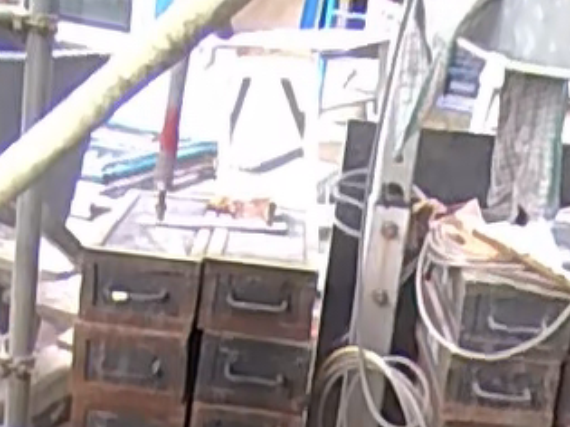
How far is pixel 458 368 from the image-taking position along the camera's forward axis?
2.109 m

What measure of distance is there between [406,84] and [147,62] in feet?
1.115

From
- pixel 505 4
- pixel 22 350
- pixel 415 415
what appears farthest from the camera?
pixel 22 350

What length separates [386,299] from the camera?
2245mm

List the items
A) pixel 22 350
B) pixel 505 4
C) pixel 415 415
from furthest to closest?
1. pixel 22 350
2. pixel 415 415
3. pixel 505 4

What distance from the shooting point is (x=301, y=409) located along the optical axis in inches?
79.08

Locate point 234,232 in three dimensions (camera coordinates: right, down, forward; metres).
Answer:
(-0.110, 0.042, 2.312)

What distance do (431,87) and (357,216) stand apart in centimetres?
102.9

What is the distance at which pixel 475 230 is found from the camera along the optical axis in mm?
2135

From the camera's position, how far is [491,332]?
206.1 cm

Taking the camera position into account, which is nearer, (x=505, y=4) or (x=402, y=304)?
(x=505, y=4)

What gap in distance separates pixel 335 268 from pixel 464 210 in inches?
15.61

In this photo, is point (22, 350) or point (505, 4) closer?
point (505, 4)

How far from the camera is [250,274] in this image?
6.515 ft

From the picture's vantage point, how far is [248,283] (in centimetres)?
198.0

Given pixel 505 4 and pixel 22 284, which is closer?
pixel 505 4

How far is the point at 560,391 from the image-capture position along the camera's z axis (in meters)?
2.133

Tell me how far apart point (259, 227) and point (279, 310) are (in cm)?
38.4

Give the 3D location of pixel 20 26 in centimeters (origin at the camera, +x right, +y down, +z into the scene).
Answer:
(-50.5, -35.8, 206.1)

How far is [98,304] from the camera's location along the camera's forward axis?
2.014 metres

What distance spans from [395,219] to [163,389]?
608 mm

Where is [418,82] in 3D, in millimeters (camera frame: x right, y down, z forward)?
(173, -169, 1366)

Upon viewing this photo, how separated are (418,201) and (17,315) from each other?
0.931 meters
